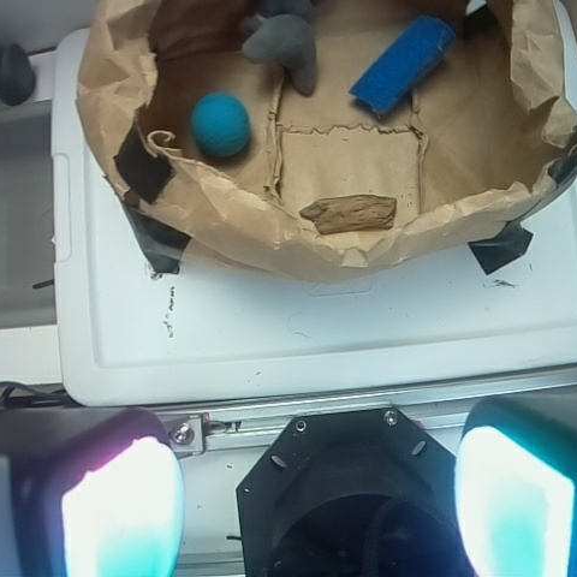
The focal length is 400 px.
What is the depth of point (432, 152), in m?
0.28
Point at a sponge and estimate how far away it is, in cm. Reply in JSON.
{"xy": [418, 48], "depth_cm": 25.7}
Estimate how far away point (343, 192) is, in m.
0.28
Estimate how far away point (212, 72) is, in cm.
28.6
